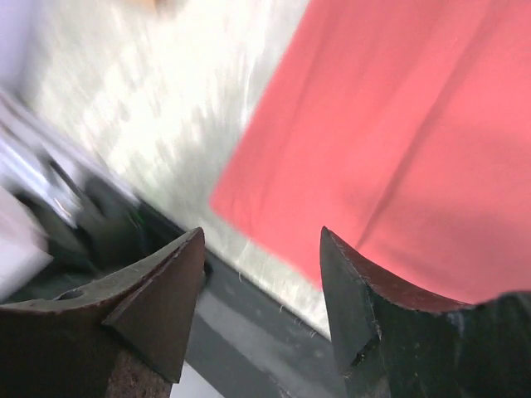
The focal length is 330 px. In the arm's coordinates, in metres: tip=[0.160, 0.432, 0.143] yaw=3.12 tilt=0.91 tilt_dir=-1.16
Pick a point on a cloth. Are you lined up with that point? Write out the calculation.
Cloth: pixel (387, 137)
Spot straight below the gripper: (341, 211)
Gap right in the picture ≈ 0.035 m
Gap up in the picture ≈ 0.056 m
Picture right, in the arm's axes = (cos(yaw), sin(yaw)) = (cos(3.12), sin(3.12)) = (-1.000, 0.022)
Picture up, in the arm's axes = (-sin(yaw), cos(yaw)) = (-0.022, -1.000)
Move = gap right × picture right + gap up × picture up = 0.035 × (-1.000, 0.022) + 0.056 × (-0.022, -1.000) = (-0.036, -0.055) m
Goal = tip + move = (0.160, 0.432) + (-0.036, -0.055) = (0.124, 0.377) m
Distance to move = √((-0.036)² + (-0.055)²) = 0.066 m
Lined up (within 0.02 m)? 0.066 ≥ 0.02, so no
